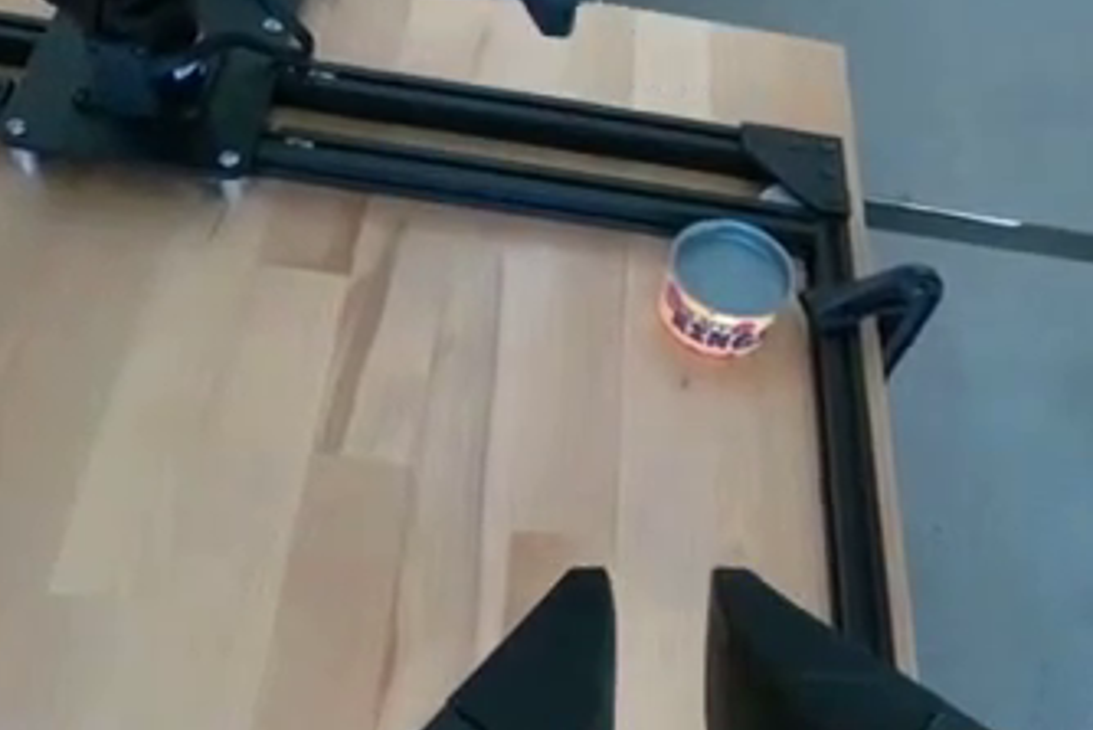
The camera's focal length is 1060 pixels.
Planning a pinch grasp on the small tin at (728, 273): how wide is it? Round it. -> approx. 0.06 m
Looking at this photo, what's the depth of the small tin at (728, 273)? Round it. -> approx. 0.54 m
